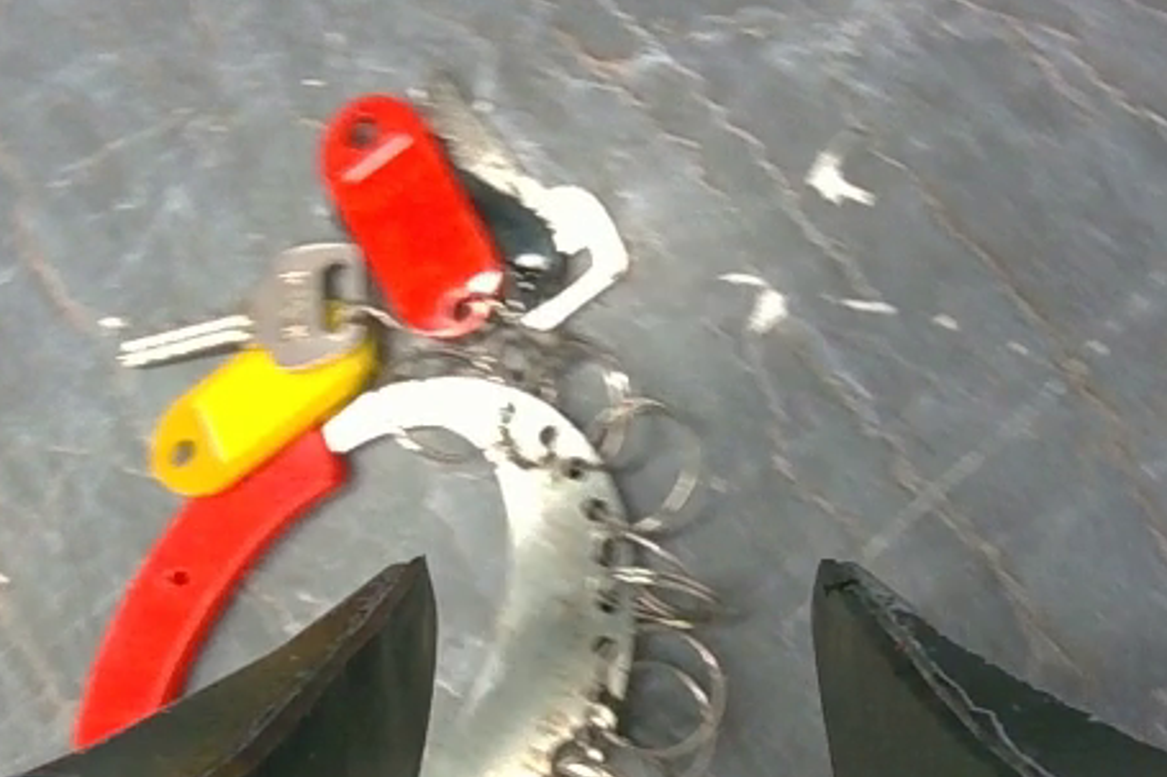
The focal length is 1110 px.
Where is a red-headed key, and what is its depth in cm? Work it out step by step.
Pixel: (401, 198)
Edges: (349, 104), (468, 328)
Apparent size = √((468 - 349)² + (328 - 104)²) = 254 px
Actual size ≈ 4.9 cm
Distance = focal length × actual size / apparent size = 1110 × 4.9 / 254 = 21.4 cm
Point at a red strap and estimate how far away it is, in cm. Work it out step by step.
Pixel: (226, 521)
Edges: (75, 734), (311, 431)
Apparent size = √((311 - 75)² + (734 - 431)²) = 384 px
Actual size ≈ 7.5 cm
Distance = focal length × actual size / apparent size = 1110 × 7.5 / 384 = 21.7 cm
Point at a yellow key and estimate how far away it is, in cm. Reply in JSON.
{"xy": [257, 403], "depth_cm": 20.3}
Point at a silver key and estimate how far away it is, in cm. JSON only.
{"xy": [316, 270], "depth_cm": 20.6}
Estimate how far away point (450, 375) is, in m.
0.20
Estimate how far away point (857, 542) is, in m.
0.19
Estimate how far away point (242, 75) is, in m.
0.21
